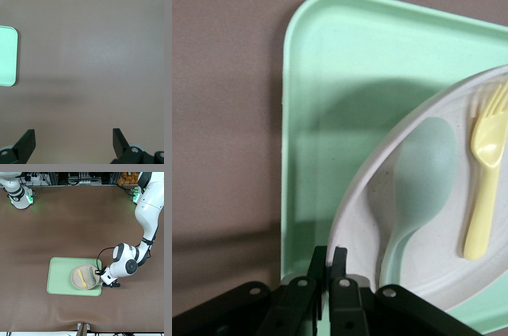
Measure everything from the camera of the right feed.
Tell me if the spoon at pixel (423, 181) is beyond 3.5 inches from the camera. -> Yes.
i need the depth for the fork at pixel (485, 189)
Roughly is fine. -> 7 inches.
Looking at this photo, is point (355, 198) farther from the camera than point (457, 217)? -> No.
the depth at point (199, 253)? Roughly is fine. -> 6 inches.
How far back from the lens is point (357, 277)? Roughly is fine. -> 5 inches.
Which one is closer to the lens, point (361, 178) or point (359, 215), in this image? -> Point (361, 178).
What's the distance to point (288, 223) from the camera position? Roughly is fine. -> 7 inches.
